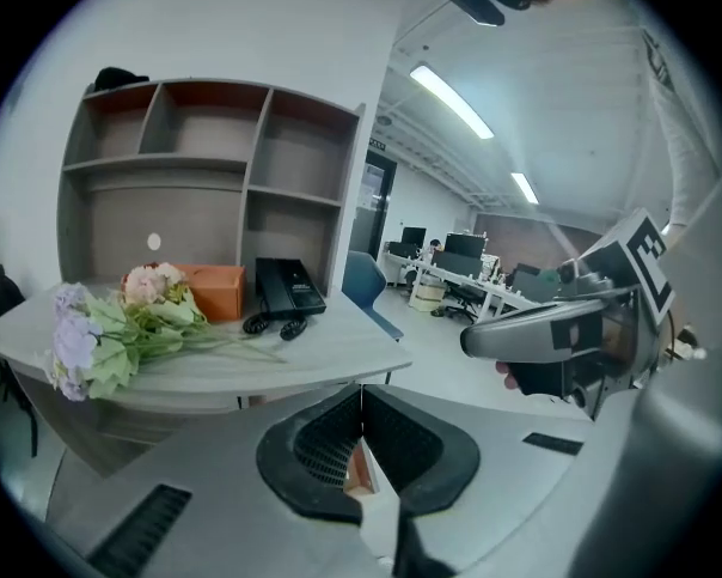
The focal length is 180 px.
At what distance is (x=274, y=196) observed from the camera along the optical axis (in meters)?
0.437

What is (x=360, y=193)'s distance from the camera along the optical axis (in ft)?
10.853

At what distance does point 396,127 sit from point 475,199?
3.078 metres

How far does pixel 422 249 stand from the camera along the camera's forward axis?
117.77 inches

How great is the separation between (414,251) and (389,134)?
2174 mm

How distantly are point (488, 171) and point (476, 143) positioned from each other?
0.966m

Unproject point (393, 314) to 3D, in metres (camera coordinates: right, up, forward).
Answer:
(0.489, -0.374, 2.621)

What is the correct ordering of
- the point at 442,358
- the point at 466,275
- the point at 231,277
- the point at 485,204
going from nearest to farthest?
1. the point at 231,277
2. the point at 442,358
3. the point at 466,275
4. the point at 485,204

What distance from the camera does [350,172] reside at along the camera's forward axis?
45.4cm

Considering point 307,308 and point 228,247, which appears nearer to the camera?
point 307,308

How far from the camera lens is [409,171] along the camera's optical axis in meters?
3.450

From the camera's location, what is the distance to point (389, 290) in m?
3.856

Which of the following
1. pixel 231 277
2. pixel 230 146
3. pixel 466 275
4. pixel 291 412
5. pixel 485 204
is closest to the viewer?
pixel 291 412

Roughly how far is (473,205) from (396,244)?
124.17 inches

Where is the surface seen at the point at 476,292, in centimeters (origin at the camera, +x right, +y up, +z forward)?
(189.5, -5.3, 264.9)

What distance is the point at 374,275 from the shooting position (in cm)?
129.5

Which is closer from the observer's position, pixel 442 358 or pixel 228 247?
pixel 228 247

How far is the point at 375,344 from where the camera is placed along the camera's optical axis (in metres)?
0.339

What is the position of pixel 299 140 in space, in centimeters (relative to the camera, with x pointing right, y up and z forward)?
(-19.4, 47.2, 45.9)

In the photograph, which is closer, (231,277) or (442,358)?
(231,277)

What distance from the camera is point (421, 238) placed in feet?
9.717

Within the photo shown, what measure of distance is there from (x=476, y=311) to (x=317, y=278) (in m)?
3.210

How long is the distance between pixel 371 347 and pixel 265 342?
0.185 metres
